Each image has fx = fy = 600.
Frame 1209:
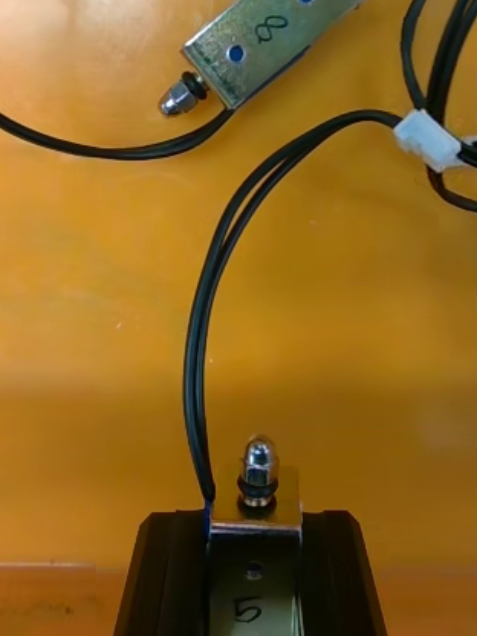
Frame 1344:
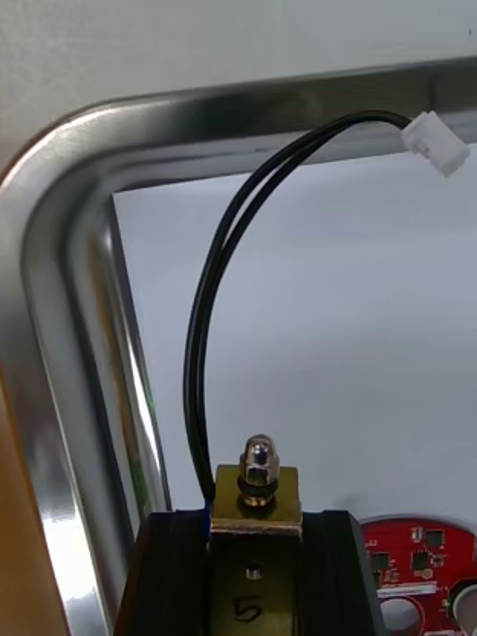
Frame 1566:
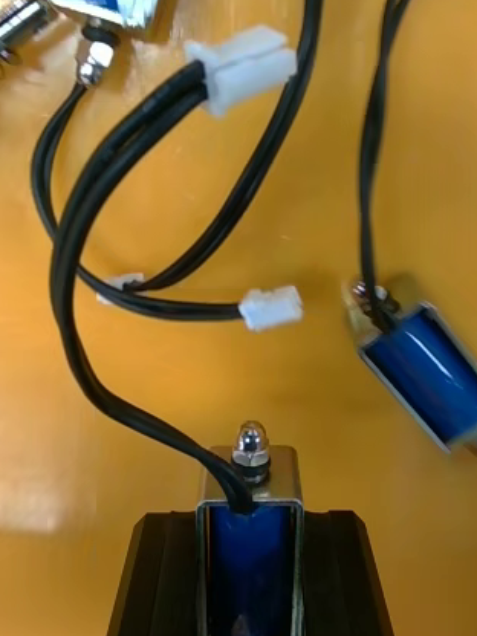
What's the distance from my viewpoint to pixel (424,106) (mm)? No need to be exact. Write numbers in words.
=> one hundred two millimetres
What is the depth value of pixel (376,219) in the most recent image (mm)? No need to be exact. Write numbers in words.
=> one hundred ten millimetres
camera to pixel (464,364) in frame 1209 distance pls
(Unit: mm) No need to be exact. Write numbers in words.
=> one hundred forty millimetres
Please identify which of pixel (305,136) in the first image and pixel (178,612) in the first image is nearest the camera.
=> pixel (178,612) in the first image
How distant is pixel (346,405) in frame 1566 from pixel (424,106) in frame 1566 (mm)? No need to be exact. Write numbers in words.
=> sixty-one millimetres
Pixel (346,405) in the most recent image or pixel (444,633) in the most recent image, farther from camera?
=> pixel (444,633) in the most recent image
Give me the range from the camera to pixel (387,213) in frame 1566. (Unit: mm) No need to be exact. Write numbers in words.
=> one hundred ten millimetres
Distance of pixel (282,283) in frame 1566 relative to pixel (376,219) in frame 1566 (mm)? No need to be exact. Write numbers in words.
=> twenty-one millimetres
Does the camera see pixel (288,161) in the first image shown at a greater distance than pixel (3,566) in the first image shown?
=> no
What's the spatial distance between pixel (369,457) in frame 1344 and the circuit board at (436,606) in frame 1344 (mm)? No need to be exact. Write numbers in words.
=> sixty-one millimetres
